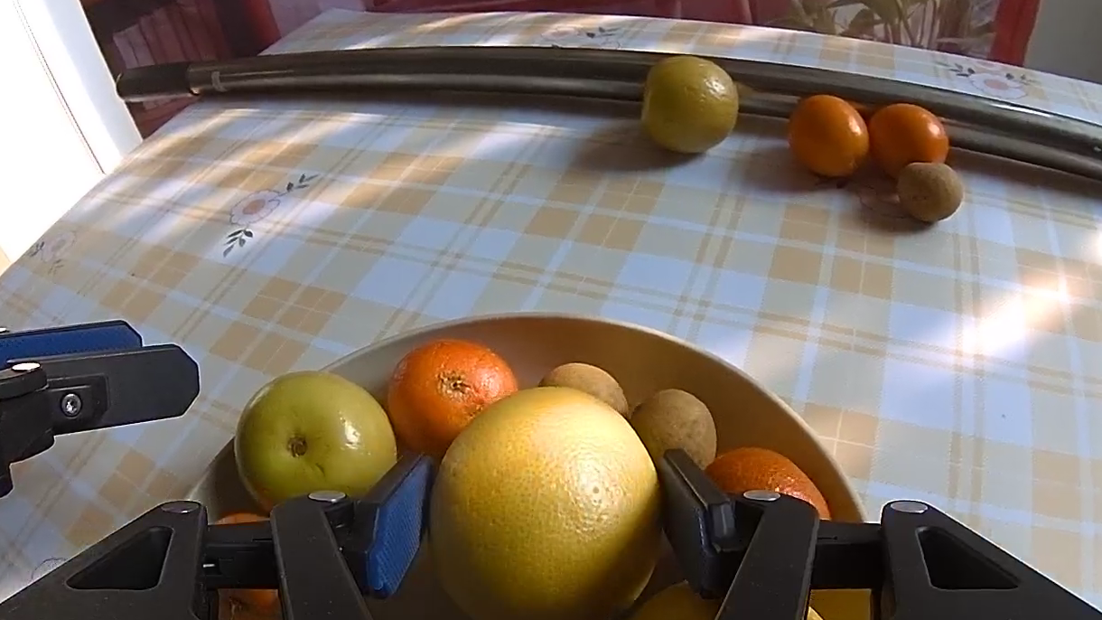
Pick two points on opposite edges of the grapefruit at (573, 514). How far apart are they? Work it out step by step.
Physical size ≈ 4.3 cm
Endpoints: (430, 514), (658, 514)
Size in the image = 658 - 430 = 228 px
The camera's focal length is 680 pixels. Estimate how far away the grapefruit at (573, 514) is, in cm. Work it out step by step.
Depth = focal length * physical size / size in the image = 680 * 4.3 / 228 = 12.8 cm
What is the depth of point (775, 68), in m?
0.311
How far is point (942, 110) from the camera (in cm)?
27.8
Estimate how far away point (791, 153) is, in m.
0.307
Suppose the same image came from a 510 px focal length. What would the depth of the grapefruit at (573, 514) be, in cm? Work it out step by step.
Depth = focal length * physical size / size in the image = 510 * 4.3 / 228 = 9.6 cm
